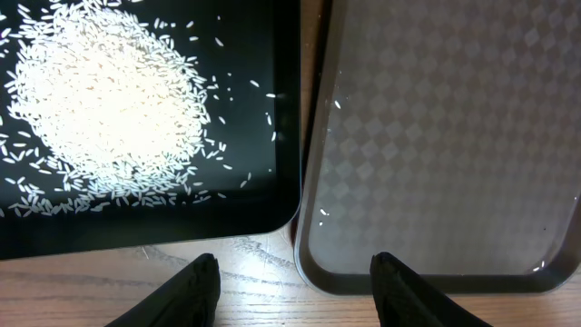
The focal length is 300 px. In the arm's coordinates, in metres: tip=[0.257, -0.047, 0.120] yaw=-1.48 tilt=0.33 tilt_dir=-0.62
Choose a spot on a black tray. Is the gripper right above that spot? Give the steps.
Black tray: pixel (257, 30)
Where the gripper would land: (253, 173)
Offset right in the picture: about 0.003 m
Offset up in the picture: about 0.099 m
Picture right, in the arm's axes = (cos(yaw), sin(yaw)) = (cos(-1.48), sin(-1.48)) = (0.091, -0.996)
Picture up, in the arm's axes = (-sin(yaw), cos(yaw)) = (0.996, 0.091)
Move = offset right * picture right + offset up * picture up = 0.003 * (0.091, -0.996) + 0.099 * (0.996, 0.091) = (0.099, 0.006) m
Target = tip + move = (0.257, -0.047) + (0.099, 0.006) = (0.356, -0.041) m
Distance to move = sqrt(0.099^2 + 0.006^2) = 0.099 m
Lined up (within 0.02 m)? 0.099 >= 0.02, so no
